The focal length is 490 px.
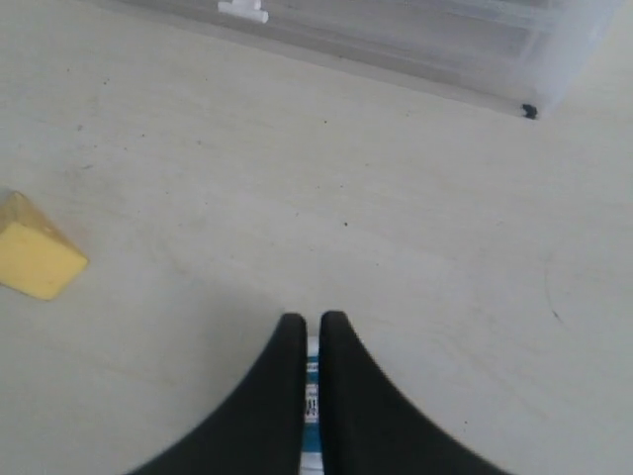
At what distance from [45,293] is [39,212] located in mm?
55

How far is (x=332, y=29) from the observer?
0.28m

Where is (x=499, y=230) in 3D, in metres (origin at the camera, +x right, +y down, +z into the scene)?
(0.099, 0.007, 0.261)

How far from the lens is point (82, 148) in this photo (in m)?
0.31

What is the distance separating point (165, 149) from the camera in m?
0.30

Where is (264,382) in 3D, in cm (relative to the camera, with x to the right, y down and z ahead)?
(-0.9, 2.8, 8.4)

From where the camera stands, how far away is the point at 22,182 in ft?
1.02

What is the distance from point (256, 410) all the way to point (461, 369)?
19.3 cm

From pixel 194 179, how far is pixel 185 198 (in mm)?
13

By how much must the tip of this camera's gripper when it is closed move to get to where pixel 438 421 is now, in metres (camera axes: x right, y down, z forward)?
(0.061, 0.067, 0.118)

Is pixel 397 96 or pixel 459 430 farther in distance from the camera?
pixel 397 96

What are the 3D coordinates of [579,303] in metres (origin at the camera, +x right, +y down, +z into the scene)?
(0.131, 0.043, 0.245)

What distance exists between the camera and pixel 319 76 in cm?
30.3

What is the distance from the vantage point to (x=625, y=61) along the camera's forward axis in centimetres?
27.7

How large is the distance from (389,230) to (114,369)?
6.67 inches

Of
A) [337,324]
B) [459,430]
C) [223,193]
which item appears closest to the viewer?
[337,324]

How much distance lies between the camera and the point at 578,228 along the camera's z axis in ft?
0.84

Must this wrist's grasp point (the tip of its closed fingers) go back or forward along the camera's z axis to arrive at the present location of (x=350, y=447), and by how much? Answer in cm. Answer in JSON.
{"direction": "back", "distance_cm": 5.6}

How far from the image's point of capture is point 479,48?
0.26 metres

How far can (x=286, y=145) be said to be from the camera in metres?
0.29

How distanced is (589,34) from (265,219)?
0.605ft

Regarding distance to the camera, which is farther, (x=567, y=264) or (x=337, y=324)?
(x=567, y=264)

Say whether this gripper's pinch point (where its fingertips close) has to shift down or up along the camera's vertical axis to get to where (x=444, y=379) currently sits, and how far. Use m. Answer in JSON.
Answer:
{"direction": "down", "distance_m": 0.049}

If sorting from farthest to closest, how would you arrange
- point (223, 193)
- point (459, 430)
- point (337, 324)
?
point (223, 193)
point (459, 430)
point (337, 324)

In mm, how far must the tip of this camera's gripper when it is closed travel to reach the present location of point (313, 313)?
144

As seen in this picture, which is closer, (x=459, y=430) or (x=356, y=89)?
(x=459, y=430)

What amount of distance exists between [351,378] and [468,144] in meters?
0.22
